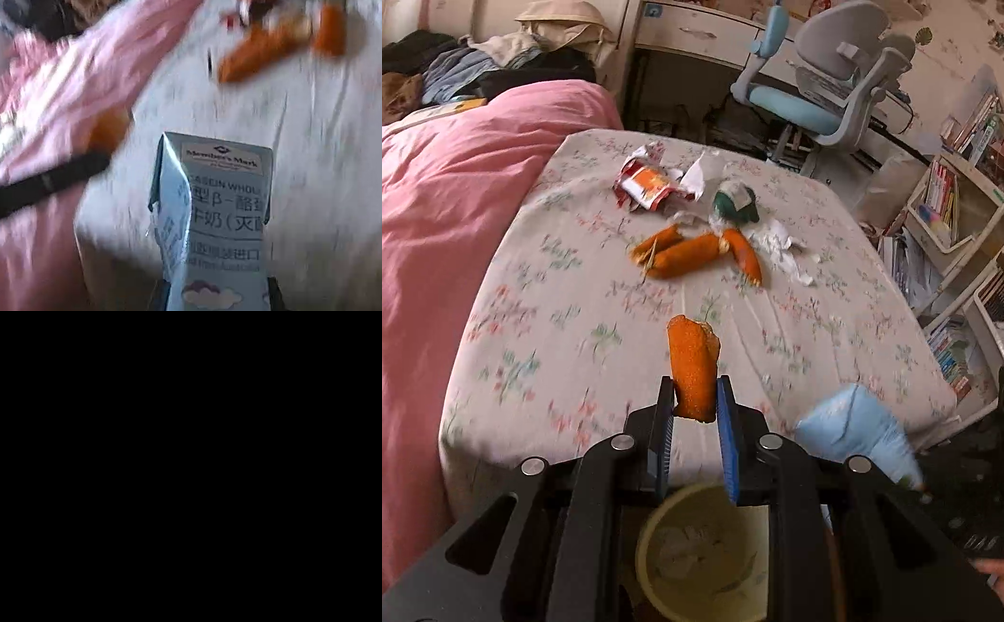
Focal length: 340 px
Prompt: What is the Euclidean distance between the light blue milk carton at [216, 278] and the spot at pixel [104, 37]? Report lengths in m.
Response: 0.626

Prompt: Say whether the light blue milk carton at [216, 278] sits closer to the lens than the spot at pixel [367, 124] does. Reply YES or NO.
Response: YES

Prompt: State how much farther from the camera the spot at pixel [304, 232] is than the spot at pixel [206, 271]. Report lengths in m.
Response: 0.061

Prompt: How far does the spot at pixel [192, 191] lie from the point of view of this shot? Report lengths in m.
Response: 0.108

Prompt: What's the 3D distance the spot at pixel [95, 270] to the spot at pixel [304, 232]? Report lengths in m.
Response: 0.261

